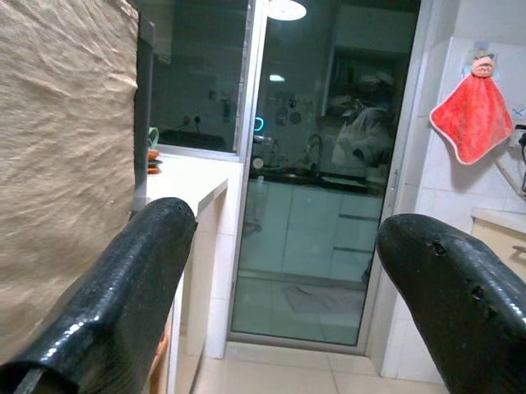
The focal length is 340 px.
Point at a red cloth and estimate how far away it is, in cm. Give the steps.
Position in the image: (472, 118)
Opposite edges: (454, 91), (494, 145)
Apparent size = √((494 − 454)² + (145 − 91)²) = 67 px
True size ≈ 20.6 cm
Depth = focal length × true size / apparent size = 340 × 20.6 / 67 = 104.5 cm
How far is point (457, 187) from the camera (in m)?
1.095
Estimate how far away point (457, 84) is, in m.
1.063
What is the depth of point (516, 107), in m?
1.046
